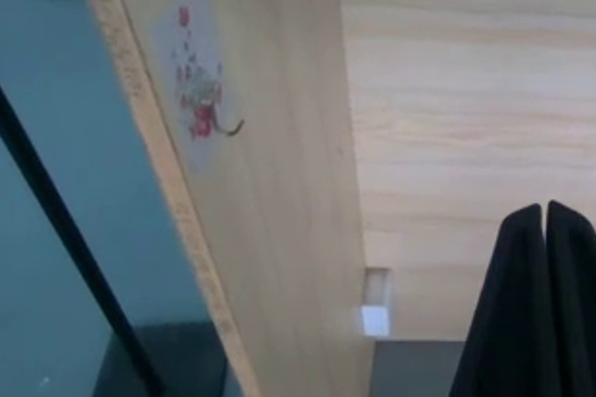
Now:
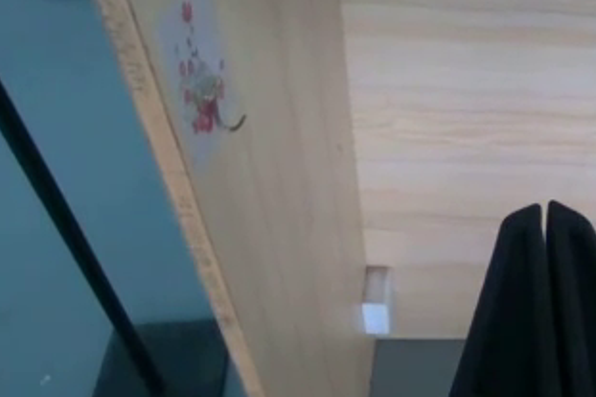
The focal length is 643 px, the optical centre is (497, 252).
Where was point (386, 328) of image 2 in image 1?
[385, 330]
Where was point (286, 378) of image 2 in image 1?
[285, 383]
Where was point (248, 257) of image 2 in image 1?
[246, 263]
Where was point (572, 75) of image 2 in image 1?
[572, 77]
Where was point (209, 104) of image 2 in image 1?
[207, 109]
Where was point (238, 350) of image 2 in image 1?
[236, 355]
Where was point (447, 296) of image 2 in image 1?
[447, 298]
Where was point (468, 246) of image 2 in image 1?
[468, 248]
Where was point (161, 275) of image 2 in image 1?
[161, 277]
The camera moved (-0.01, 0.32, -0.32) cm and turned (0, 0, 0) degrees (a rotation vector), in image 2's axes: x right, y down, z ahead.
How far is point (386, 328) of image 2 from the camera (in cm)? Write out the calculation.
Match in image 1: (385, 330)
Lens distortion: small
Without the rotation = (385, 330) rotated by (0, 0, 0) degrees = (385, 330)
Disparity in y = 330 - 328 = 2 px, too small to triangulate
Depth by eye ≈ 104.0 cm
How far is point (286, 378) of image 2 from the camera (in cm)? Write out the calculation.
Match in image 1: (285, 383)
Lens distortion: small
Without the rotation = (285, 383) rotated by (0, 0, 0) degrees = (285, 383)
Disparity in y = 383 - 378 = 5 px, too small to triangulate
Depth by eye ≈ 54.0 cm
